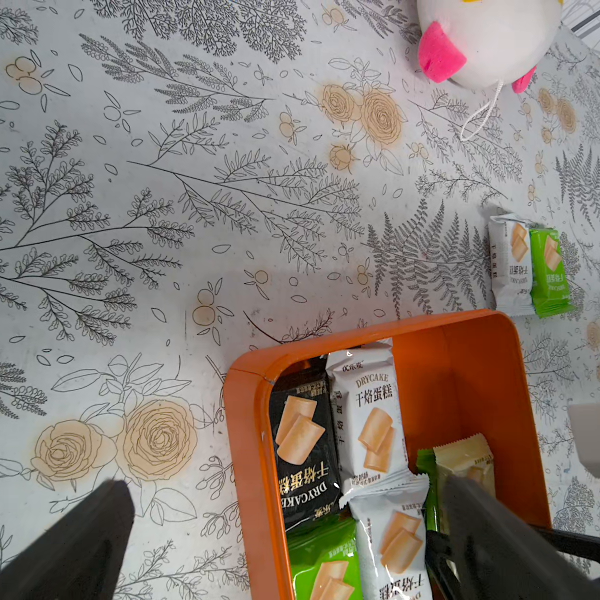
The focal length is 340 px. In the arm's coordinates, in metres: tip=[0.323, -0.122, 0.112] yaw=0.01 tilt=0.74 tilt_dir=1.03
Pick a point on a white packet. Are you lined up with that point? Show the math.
White packet: at (389, 505)
Where the gripper would land if lowered vertically: (201, 425)
Offset right in the image ≈ 0.102 m
Offset up in the image ≈ -0.045 m
Image right, in the arm's axes = (cos(yaw), sin(yaw)) = (cos(0.01), sin(0.01)) = (1.000, 0.010)
Image up, in the arm's axes = (-sin(yaw), cos(yaw)) = (-0.010, 1.000)
Move = offset right × image right + offset up × image up = 0.102 × (1.000, 0.010) + (-0.045) × (-0.010, 1.000) = (0.102, -0.044) m
Target = tip + move = (0.323, -0.122) + (0.102, -0.044) = (0.425, -0.166) m
Distance to move = √(0.102² + (-0.044)²) = 0.111 m
Lined up (within 0.02 m)? 0.111 ≥ 0.02, so no
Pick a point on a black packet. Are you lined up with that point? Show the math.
Black packet: at (309, 484)
Where the gripper would land if lowered vertically: (201, 425)
Offset right in the image ≈ 0.049 m
Offset up in the image ≈ -0.026 m
Image right, in the arm's axes = (cos(yaw), sin(yaw)) = (cos(0.01), sin(0.01)) = (1.000, 0.010)
Image up, in the arm's axes = (-sin(yaw), cos(yaw)) = (-0.010, 1.000)
Move = offset right × image right + offset up × image up = 0.049 × (1.000, 0.010) + (-0.026) × (-0.010, 1.000) = (0.049, -0.026) m
Target = tip + move = (0.323, -0.122) + (0.049, -0.026) = (0.372, -0.148) m
Distance to move = √(0.049² + (-0.026)²) = 0.055 m
Lined up (within 0.02 m)? 0.055 ≥ 0.02, so no
